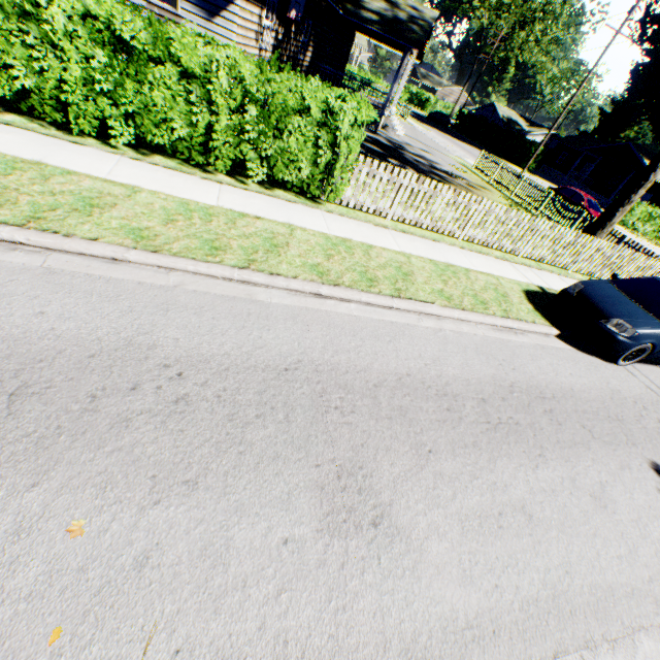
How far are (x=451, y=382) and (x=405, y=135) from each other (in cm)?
2660

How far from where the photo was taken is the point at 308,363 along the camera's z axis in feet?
13.3

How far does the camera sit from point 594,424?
5.21 m

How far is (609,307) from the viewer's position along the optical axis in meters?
6.92

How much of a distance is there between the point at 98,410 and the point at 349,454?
229 centimetres

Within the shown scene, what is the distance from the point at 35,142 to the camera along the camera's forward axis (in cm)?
551

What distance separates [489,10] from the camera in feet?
207

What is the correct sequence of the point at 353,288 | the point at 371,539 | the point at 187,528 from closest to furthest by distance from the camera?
the point at 187,528 < the point at 371,539 < the point at 353,288

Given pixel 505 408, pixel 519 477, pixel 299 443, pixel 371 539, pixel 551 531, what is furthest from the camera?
pixel 505 408

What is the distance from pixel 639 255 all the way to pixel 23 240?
16939 mm

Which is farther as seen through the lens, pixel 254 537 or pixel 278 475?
pixel 278 475

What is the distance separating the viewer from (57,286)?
143 inches

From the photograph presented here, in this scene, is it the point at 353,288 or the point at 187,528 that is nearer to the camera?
the point at 187,528

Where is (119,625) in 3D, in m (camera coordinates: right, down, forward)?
(-1.25, 1.74, 1.95)

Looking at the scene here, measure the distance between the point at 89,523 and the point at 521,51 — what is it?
91213mm

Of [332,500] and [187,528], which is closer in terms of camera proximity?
[187,528]

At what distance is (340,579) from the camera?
2.50 m

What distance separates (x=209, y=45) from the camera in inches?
257

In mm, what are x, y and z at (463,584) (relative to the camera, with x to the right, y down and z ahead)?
(1123, 2138, 2775)

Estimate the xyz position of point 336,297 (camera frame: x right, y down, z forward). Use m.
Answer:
(0.11, -0.53, 5.35)

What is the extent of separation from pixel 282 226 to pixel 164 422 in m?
4.47

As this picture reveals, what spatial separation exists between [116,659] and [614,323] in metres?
8.78

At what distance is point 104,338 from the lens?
11.0 ft
